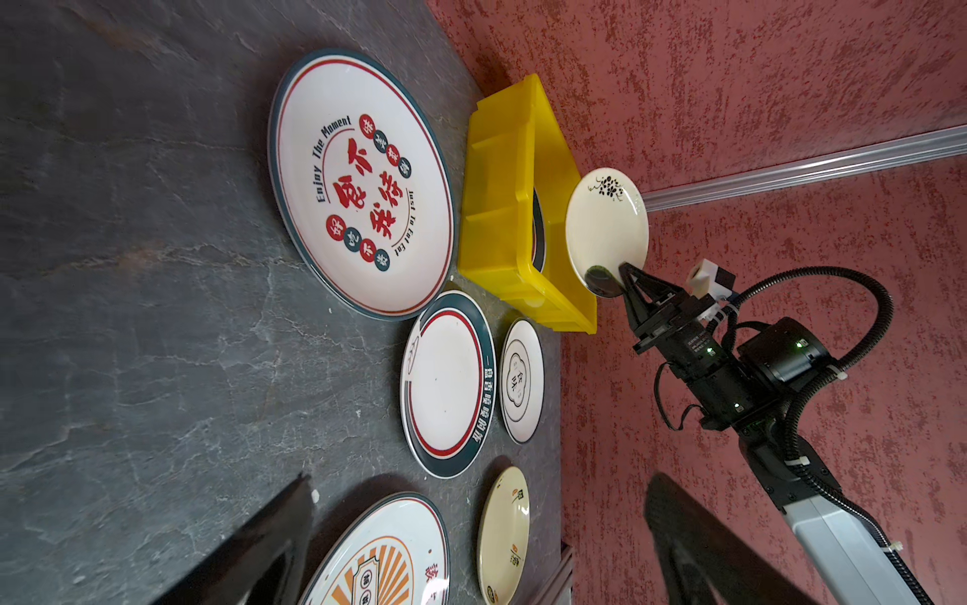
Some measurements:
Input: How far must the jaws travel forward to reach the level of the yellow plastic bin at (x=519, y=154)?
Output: 354 mm
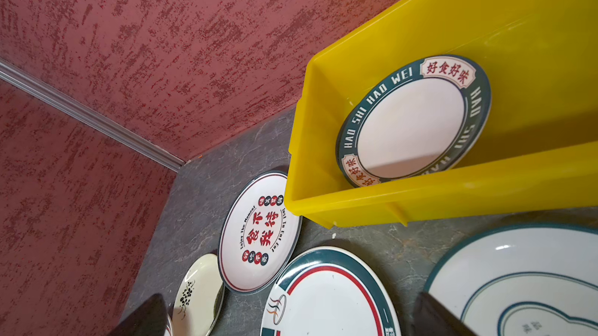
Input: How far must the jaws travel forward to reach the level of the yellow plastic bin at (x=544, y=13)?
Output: 252 mm
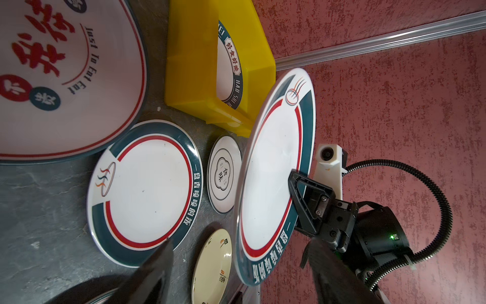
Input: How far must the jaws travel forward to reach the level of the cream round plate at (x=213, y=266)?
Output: 173 mm
